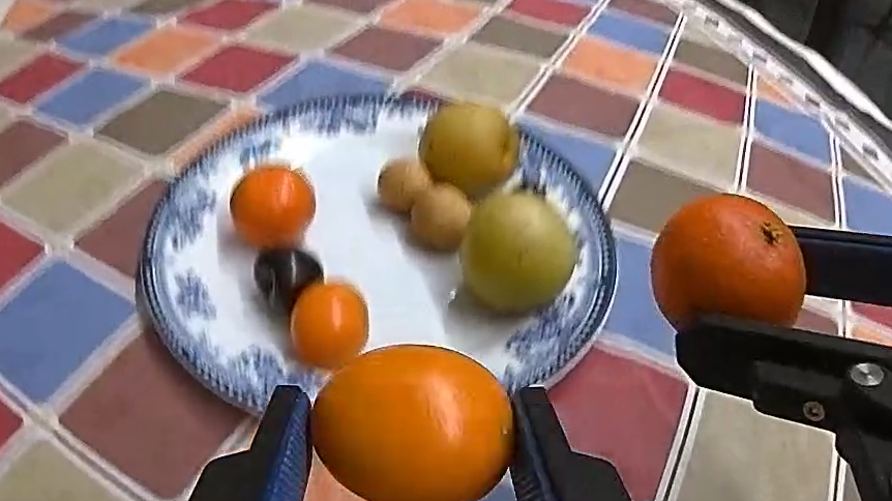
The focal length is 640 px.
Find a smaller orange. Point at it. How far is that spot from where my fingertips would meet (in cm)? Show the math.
Where the fingertips would meet: pixel (408, 409), depth: about 13.1 cm
Smaller orange: pixel (274, 205), depth: about 27.6 cm
Forward = object depth - fingertip depth = 27.6 - 13.1 = 14.5 cm
Right of the fingertips: about -5.9 cm
Down from the fingertips: about -5.1 cm
Total distance = sqrt(forward^2 + right^2 + down^2) = sqrt(14.5^2 + (-5.9)^2 + (-5.1)^2) = 16.5 cm
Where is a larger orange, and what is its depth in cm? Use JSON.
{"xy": [413, 424], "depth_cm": 10.2}
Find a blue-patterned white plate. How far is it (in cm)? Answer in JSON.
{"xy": [195, 274], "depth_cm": 27.0}
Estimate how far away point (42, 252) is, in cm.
29.0
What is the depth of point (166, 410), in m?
0.231
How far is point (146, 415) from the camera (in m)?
0.228
